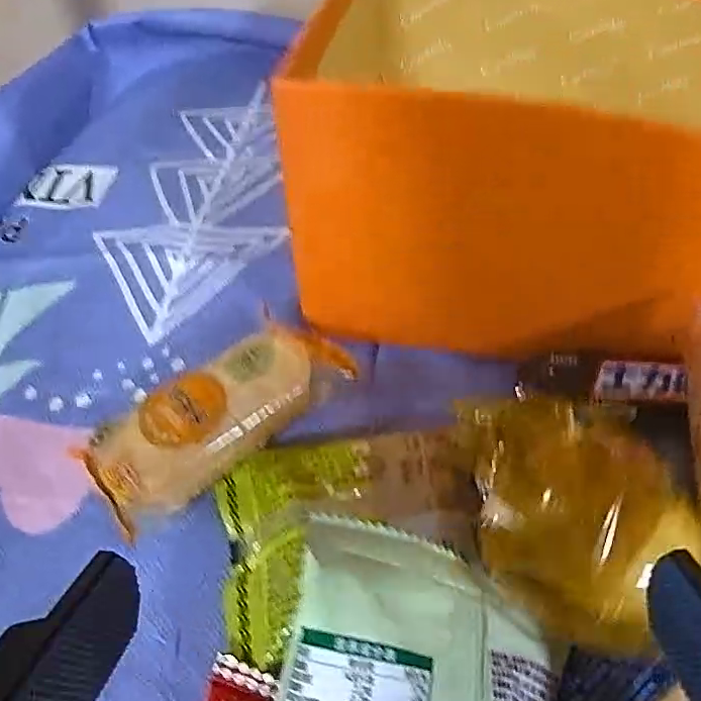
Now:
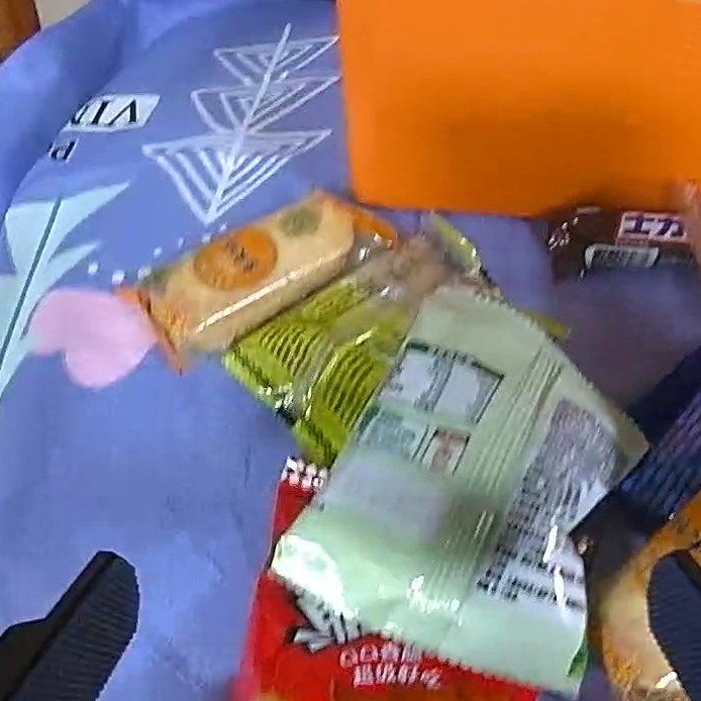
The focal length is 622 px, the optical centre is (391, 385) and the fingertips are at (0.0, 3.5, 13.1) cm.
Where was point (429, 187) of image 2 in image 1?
[392, 323]
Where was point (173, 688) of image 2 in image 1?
out of view
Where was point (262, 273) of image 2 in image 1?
[210, 424]
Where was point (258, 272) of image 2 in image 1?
[206, 423]
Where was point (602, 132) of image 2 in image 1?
[588, 274]
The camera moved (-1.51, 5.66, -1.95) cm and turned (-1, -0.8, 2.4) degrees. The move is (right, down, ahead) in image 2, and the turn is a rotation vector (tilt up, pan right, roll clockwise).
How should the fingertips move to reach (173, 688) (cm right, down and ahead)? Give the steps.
In image 1: out of view, so can't triangulate
Depth ~ 16.0 cm
Right of the camera ~ -6.5 cm
Down from the camera ~ 8.9 cm
From the fingertips = (right, down, depth) - fingertips = (-6.5, 8.9, 16.0) - (0.0, 3.5, 13.1) = (-6.5, 5.4, 2.9) cm
Between the fingers? no
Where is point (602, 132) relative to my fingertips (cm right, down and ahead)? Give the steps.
In image 1: (588, 274)
Lens distortion: too large to triangulate
Depth ~ 22.1 cm
Right of the camera ~ 8.3 cm
Down from the camera ~ -10.0 cm
From the fingertips = (right, down, depth) - fingertips = (8.3, -10.0, 22.1) - (0.0, 3.5, 13.1) = (8.3, -13.5, 9.0) cm
Between the fingers? no
